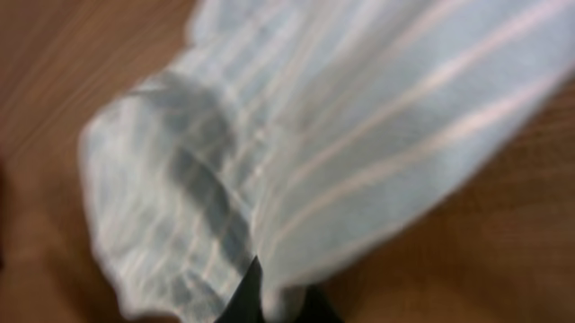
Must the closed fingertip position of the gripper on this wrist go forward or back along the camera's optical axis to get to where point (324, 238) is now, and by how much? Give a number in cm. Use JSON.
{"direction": "forward", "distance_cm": 3.8}

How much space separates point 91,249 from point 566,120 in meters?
0.308

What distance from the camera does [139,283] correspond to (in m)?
0.214

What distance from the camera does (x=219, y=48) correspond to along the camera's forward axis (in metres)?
0.142

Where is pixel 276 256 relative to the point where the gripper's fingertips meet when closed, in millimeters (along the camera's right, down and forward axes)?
(-4, 13, 51)

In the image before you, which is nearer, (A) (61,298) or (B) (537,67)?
(B) (537,67)

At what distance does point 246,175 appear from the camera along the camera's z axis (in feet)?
0.488

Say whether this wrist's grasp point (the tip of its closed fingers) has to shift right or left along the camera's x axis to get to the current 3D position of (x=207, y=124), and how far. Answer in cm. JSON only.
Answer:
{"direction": "left", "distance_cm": 4.0}

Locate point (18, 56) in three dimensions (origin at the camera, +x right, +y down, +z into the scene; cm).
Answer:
(-22.5, -8.7, 24.4)

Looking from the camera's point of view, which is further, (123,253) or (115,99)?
(123,253)

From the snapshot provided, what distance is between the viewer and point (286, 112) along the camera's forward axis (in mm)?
131

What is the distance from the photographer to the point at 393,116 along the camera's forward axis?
4.31 inches

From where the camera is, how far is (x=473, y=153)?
0.327 feet

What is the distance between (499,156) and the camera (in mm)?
96

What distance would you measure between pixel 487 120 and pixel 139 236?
21.0 cm

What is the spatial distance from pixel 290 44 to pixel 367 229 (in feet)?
0.280

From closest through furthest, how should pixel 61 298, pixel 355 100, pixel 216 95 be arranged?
pixel 355 100 < pixel 216 95 < pixel 61 298

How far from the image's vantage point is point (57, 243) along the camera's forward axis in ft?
0.900

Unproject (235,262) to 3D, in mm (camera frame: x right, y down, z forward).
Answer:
(-27, 57, 162)

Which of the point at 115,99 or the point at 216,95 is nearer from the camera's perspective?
the point at 216,95

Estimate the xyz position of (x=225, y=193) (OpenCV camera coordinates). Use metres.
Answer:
(-0.032, 0.018, 0.157)

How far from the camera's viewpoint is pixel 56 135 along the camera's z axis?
0.238 metres

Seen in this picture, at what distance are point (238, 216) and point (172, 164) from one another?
0.051 meters

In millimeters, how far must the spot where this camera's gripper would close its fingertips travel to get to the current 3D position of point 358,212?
44

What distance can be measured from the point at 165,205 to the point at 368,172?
127 millimetres

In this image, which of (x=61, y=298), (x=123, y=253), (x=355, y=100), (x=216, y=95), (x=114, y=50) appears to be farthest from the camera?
(x=61, y=298)

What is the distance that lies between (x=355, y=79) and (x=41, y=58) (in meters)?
0.251
